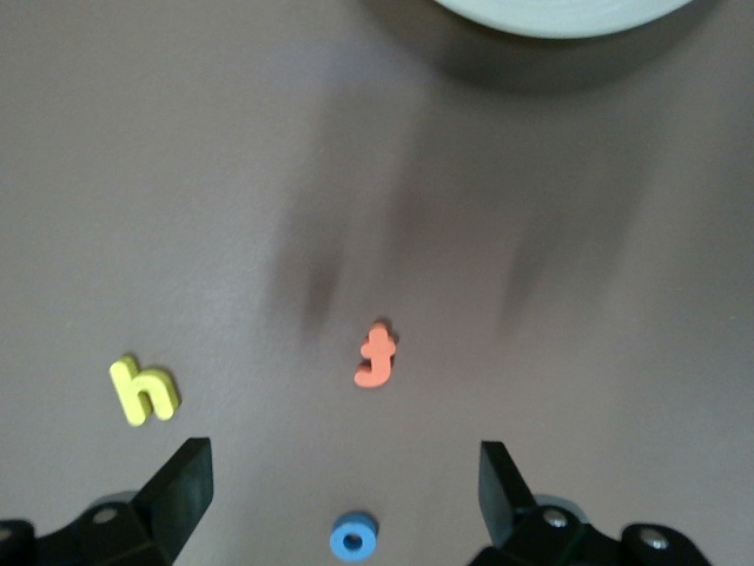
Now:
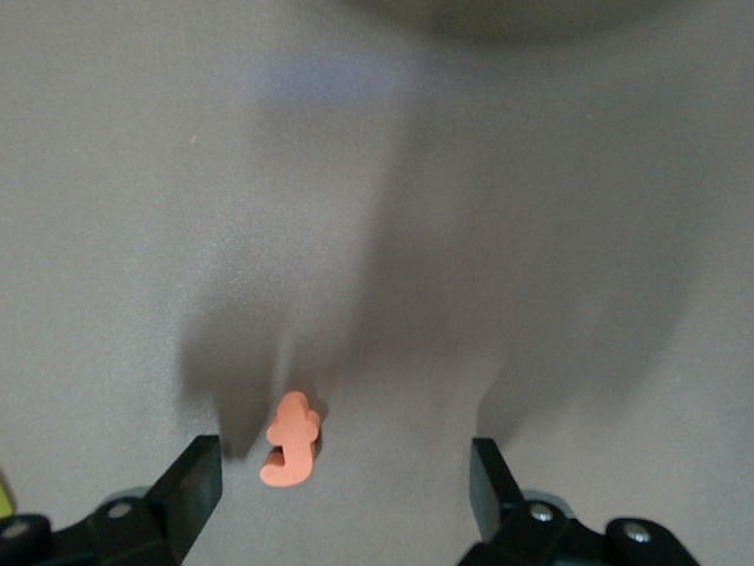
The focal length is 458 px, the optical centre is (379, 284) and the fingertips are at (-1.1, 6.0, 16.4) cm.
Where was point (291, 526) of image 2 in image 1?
[375, 416]
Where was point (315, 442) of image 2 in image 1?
[393, 357]
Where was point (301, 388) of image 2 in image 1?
[382, 320]
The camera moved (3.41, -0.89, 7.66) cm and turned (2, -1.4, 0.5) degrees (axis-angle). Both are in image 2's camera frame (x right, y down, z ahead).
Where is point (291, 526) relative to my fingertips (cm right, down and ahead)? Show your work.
Match in image 1: (375, 416)
Lens distortion: small
Corrected for the turn = (375, 416) rotated by (-2, 1.4, -0.5) degrees = (387, 433)
Disparity in x = 387 - 291 = 96 px
Pixels from centre = 387 - 379 = 8 px
Depth = (focal length · move right - pixels from centre · move ahead) / disparity = (458 · 3.41 - 8 · 7.66) / 96 = (1561.78 - 61.28) / 96 = 1500.5 / 96 = 15.6 cm
Right of the camera = (x - centre x) · depth / focal length = (291 - 379) · 15.6 / 458 = -3.0 cm
Down from the camera = (y - centre y) · depth / focal length = (526 - 284) · 15.6 / 458 = 8.2 cm
From the fingertips = (right, down, depth) - fingertips = (-3.0, 8.2, 15.6) - (-1.1, 6.0, 16.4) = (-1.9, 2.2, -0.8) cm
Between the fingers? no
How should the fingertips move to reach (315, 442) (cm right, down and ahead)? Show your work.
Match in image 1: (393, 357)
Lens distortion: small
Corrected for the turn = (393, 357) rotated by (-2, 1.4, -0.5) degrees = (405, 373)
Disparity in x = 405 - 315 = 90 px
Pixels from centre = 405 - 379 = 26 px
Depth = (focal length · move right - pixels from centre · move ahead) / disparity = (458 · 3.41 - 26 · 7.66) / 90 = (1561.78 - 199.16) / 90 = 1362.62 / 90 = 15.1 cm
Right of the camera = (x - centre x) · depth / focal length = (315 - 379) · 15.1 / 458 = -2.1 cm
Down from the camera = (y - centre y) · depth / focal length = (442 - 284) · 15.1 / 458 = 5.2 cm
From the fingertips = (right, down, depth) - fingertips = (-2.1, 5.2, 15.1) - (-1.1, 6.0, 16.4) = (-1.0, -0.8, -1.3) cm
Between the fingers? yes
